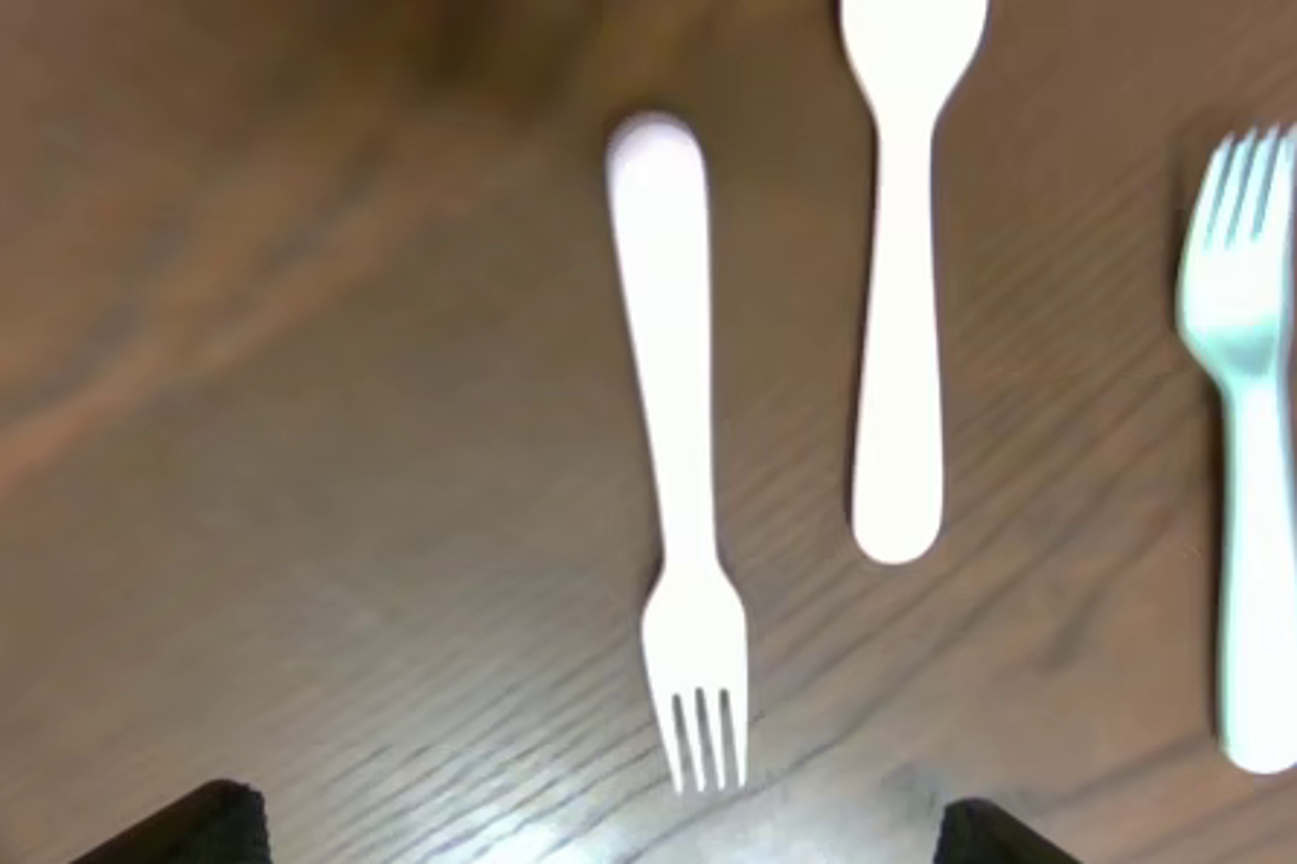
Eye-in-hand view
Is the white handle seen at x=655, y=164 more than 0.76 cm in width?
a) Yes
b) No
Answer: a
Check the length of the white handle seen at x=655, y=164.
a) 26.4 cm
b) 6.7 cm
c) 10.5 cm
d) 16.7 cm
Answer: c
